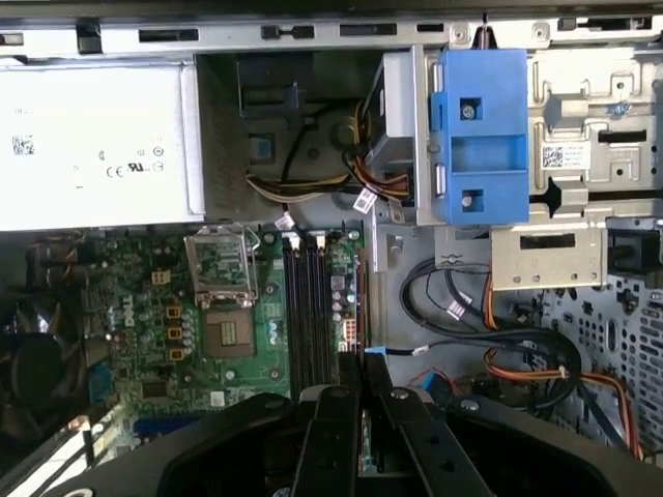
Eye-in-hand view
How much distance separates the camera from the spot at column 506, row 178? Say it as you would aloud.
twenty centimetres
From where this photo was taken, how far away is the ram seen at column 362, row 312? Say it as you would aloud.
thirty-five centimetres
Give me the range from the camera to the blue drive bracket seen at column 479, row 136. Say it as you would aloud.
nineteen centimetres
